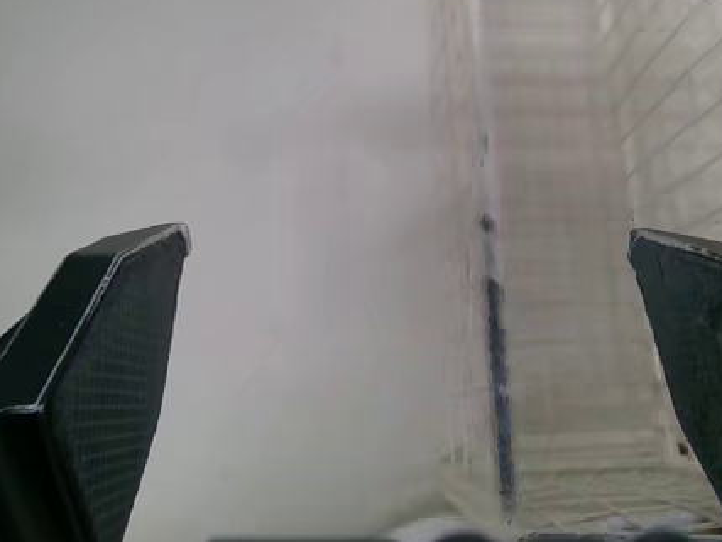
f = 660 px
distance from camera to the point at column 538, row 368? 21.2 cm
depth of the point at column 134, row 482 8.0 cm
Give me the range from the camera to the point at column 450, row 517. 20.3 cm
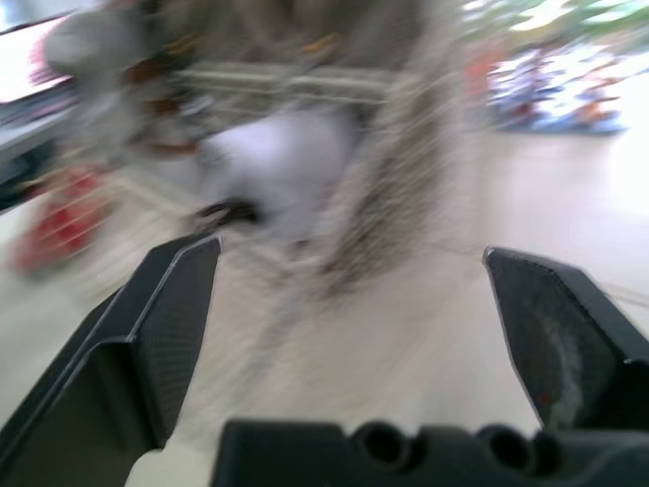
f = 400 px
distance from camera to the point at column 217, row 246? 9.6 cm
depth of the point at column 182, row 256 7.7 cm
Give me the range from the camera to the point at column 586, row 348. 6.4 cm
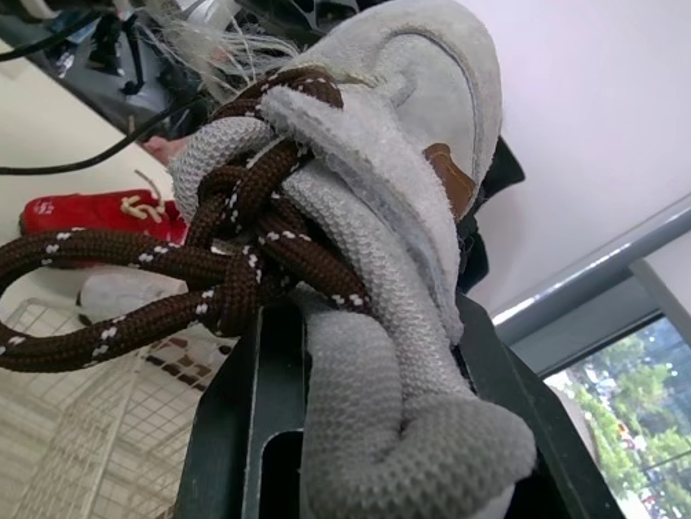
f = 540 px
distance from camera to the point at column 683, row 287? 87.9 cm
depth of the point at column 526, row 375 6.9 cm
Give me the range from the camera to the point at column 328, row 205. 7.0 cm
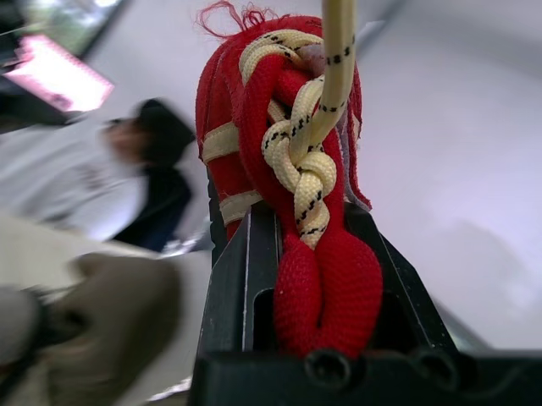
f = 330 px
distance from camera to the point at column 292, row 288? 5.9 cm
depth of the point at column 317, row 299 5.9 cm
Give me the range from the camera to the point at column 168, row 274. 24.5 cm
